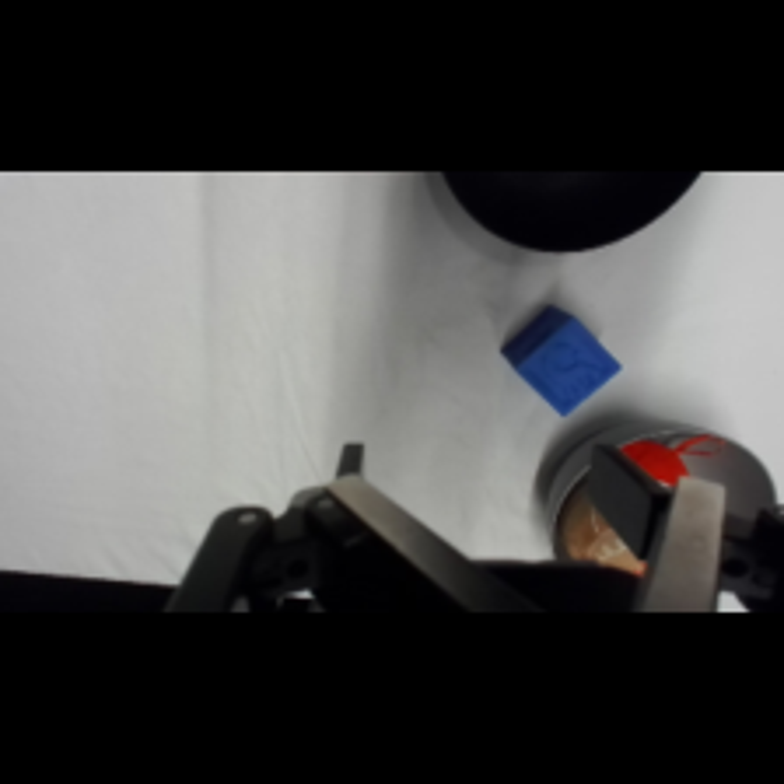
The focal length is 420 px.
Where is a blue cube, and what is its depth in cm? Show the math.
Position in the image: (561, 358)
Edge pixels: (533, 386), (585, 334)
Size in the image = sqrt((585 - 533)^2 + (386 - 334)^2) = 74 px
Real size ≈ 5.1 cm
Distance = focal length * real size / size in the image = 420 * 5.1 / 74 = 28.9 cm
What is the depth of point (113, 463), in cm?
40.1
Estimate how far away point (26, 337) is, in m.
0.362
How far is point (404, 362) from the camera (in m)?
0.361
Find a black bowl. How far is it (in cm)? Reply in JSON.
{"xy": [561, 208], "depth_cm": 30.0}
